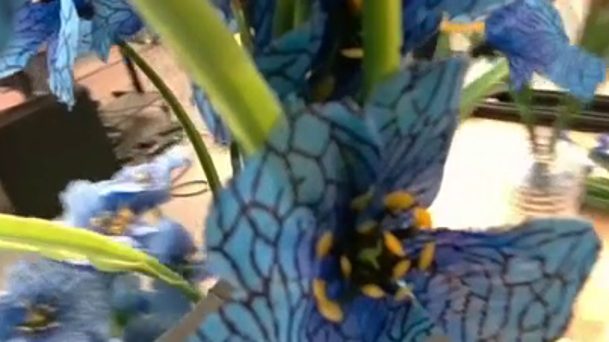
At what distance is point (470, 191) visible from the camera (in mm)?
616

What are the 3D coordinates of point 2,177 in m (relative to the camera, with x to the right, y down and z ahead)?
(-1.487, 0.034, 2.249)

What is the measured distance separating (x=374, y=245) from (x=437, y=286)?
0.012 meters

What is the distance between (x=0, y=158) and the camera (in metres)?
2.226

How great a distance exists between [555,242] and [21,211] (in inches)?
107.47

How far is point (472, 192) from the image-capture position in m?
0.615

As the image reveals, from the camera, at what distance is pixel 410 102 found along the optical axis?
0.072 metres

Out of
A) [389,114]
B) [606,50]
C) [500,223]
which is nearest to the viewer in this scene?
[389,114]

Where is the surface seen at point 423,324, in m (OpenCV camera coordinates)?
(0.016, 0.020, 0.068)

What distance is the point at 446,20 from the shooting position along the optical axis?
0.259 feet

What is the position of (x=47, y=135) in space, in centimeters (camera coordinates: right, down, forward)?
(-132.9, -18.4, 239.3)

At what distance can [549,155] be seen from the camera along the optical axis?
497 millimetres

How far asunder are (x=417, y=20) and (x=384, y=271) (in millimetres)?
39

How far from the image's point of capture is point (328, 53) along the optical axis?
0.256 feet

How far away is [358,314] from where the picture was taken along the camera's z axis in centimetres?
6.9

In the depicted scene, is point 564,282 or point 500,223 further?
point 500,223

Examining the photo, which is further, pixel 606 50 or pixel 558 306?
pixel 606 50

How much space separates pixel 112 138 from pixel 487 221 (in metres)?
3.055

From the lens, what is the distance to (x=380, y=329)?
6.6 centimetres

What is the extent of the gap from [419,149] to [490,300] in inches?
0.99

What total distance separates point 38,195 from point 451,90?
8.955 feet

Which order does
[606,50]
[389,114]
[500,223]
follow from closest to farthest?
1. [389,114]
2. [606,50]
3. [500,223]
